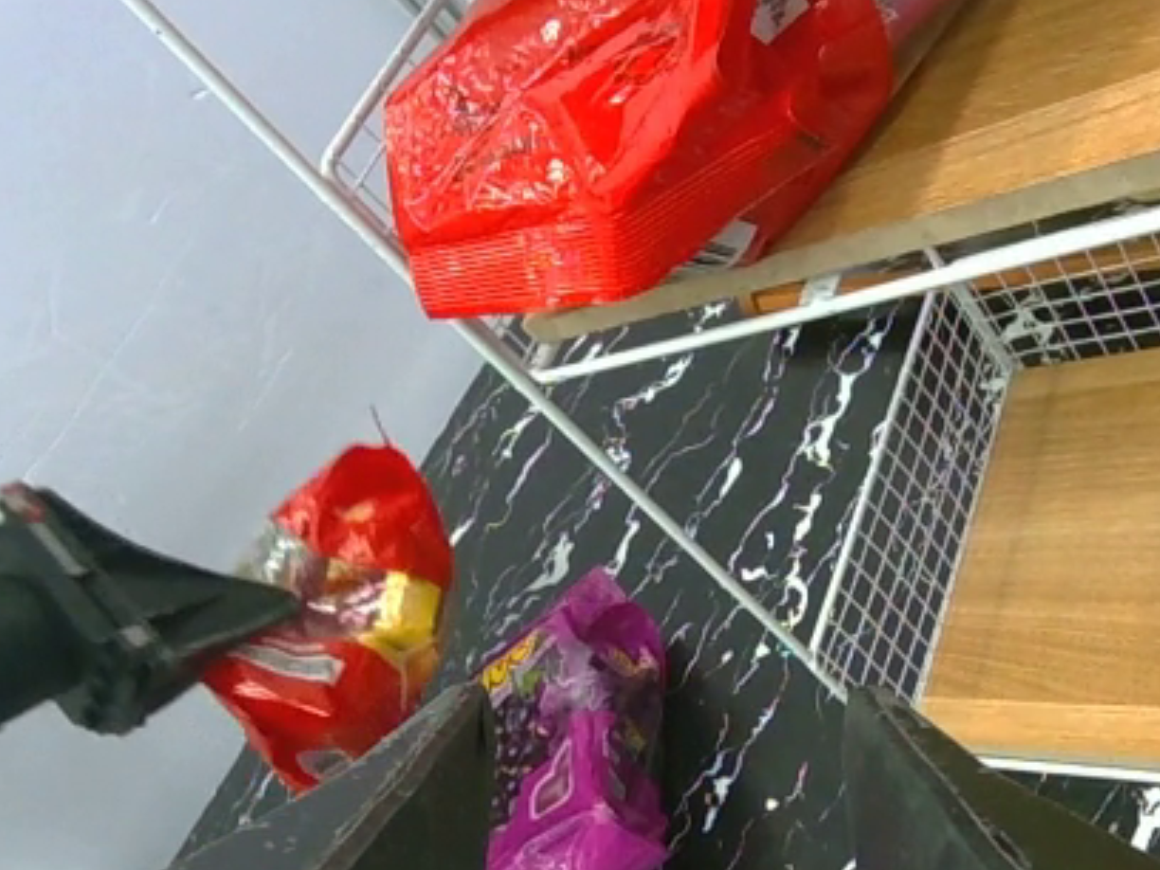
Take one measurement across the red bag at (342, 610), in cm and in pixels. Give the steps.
True span ≈ 12.4 cm
Opposite edges: (225, 705), (442, 531)
Span in the image = √((442 - 225)² + (705 - 531)²) = 278 px
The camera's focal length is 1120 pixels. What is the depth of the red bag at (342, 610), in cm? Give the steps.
Distance = focal length · true span / span in the image = 1120 · 12.4 / 278 = 50.0 cm
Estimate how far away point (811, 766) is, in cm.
48.2
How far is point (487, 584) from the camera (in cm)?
72.6
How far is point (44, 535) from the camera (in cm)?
44.2
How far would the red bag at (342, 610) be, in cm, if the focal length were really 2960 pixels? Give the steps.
Distance = focal length · true span / span in the image = 2960 · 12.4 / 278 = 132.0 cm
